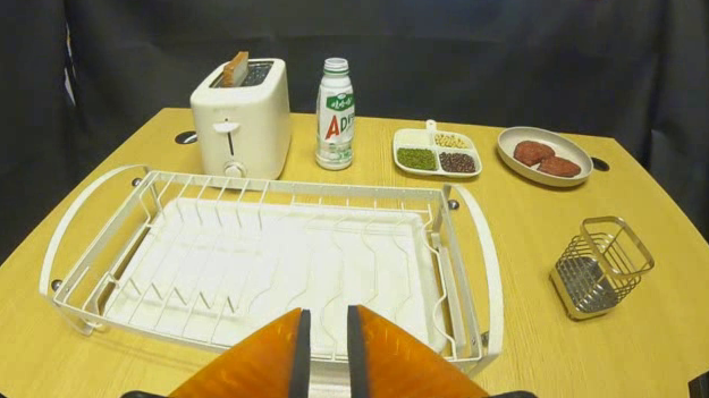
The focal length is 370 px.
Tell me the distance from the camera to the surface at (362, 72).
853 millimeters
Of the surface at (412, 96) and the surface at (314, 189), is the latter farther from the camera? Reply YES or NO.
NO
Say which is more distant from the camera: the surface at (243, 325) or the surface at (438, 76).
the surface at (438, 76)
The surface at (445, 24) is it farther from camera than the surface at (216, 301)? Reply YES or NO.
YES
